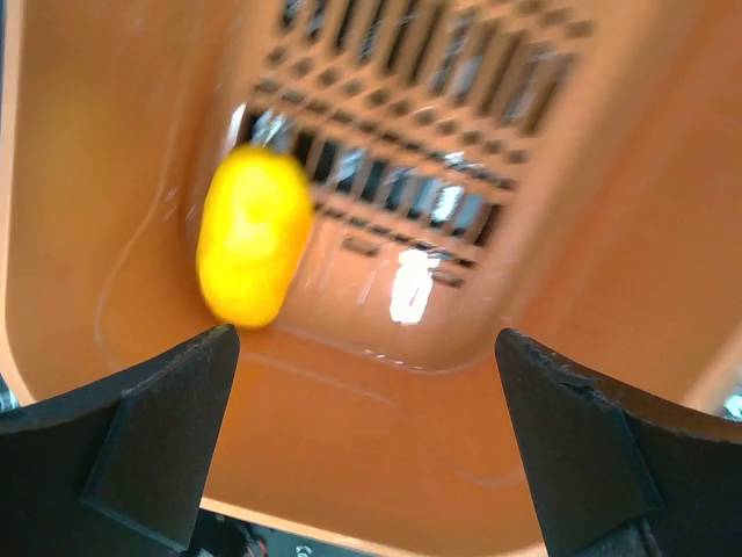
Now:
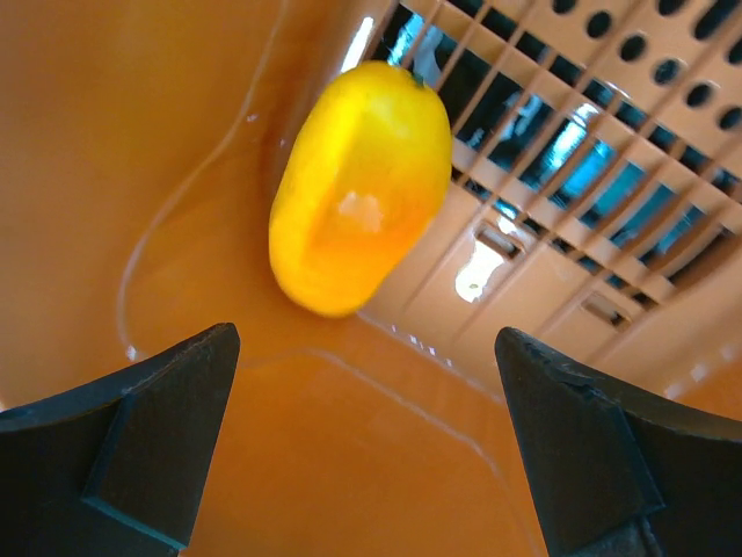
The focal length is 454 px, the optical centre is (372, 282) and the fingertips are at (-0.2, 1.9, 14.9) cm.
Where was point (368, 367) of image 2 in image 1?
[292, 362]
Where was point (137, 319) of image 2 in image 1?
[111, 341]
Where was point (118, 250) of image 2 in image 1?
[89, 299]
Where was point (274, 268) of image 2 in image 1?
[206, 298]
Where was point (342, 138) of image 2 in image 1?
[235, 198]
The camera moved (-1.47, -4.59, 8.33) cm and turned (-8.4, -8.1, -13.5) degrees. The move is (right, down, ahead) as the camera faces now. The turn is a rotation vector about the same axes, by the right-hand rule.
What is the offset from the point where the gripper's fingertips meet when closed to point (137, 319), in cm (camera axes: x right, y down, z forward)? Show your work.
Same point in image 1: (111, 341)
Lens distortion: small
Corrected for the turn = (111, 341) rotated by (8.4, 8.1, 13.5) degrees = (191, 222)
Shift in y = 222 - 319 = -97 px
Pixels from centre = 222 - 282 = -60 px
Depth = (focal length * move down - pixels from centre * move ahead) / shift = (454 * (-4.59) - (-60) * 8.33) / (-97) = (-2083.86 - (-499.8)) / (-97) = -1584.06 / (-97) = 16.3 cm
Right of the camera = (x - centre x) * depth / focal length = (137 - 372) * 16.3 / 454 = -8.4 cm
Down from the camera = (y - centre y) * depth / focal length = (319 - 282) * 16.3 / 454 = 1.3 cm
Offset = (right, down, depth) - fingertips = (-8.4, 1.3, 16.3) - (-0.2, 1.9, 14.9) = (-8.2, -0.6, 1.4) cm
Would the fingertips close on that exact spot? no
